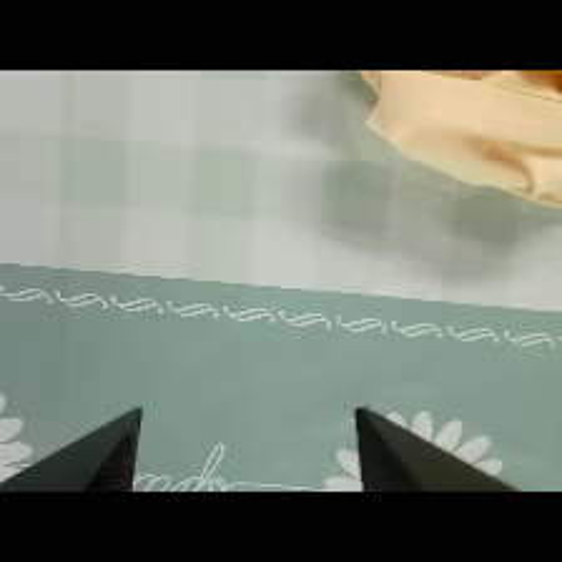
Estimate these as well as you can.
estimated 3D distance, point 548,355 to point 169,232	0.257 m
3D distance between point 131,425 and point 457,337	0.261 m
point 457,337 camera distance	0.373 m
d(point 560,274, point 342,169)	0.154 m
nearest to cam (point 548,355|point 131,425)	point 131,425
depth of point 342,169	0.349 m
camera range to point 560,274	0.364 m
